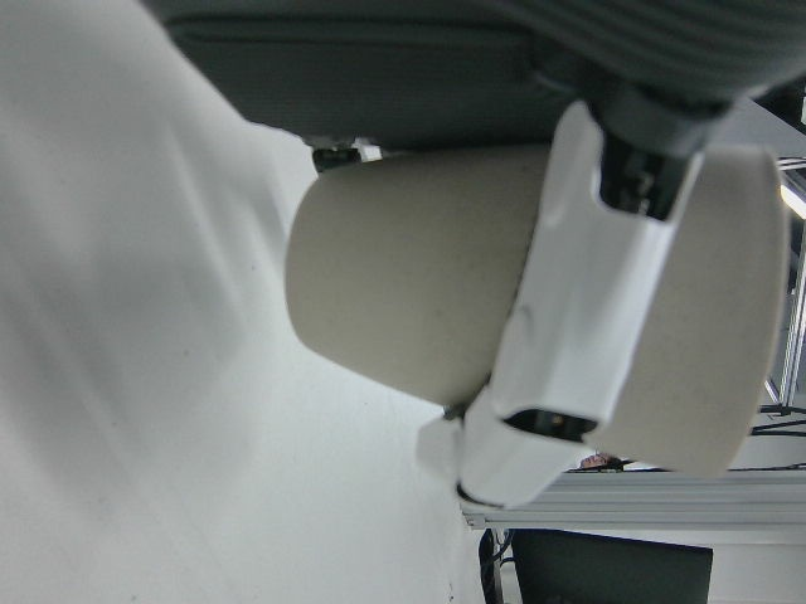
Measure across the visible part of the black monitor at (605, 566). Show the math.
Real size ≈ 32.4 cm
Opposite edges: (516, 566), (710, 566)
Size in pixels = 710 − 516 = 194 px
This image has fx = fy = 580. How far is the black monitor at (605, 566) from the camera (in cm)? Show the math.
Depth = focal length × real size / size in pixels = 580 × 32.4 / 194 = 96.9 cm
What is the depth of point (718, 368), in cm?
9.0
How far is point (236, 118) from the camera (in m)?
0.27
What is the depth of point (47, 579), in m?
0.15
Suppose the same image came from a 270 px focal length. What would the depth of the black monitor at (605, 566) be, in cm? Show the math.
Depth = focal length × real size / size in pixels = 270 × 32.4 / 194 = 45.1 cm
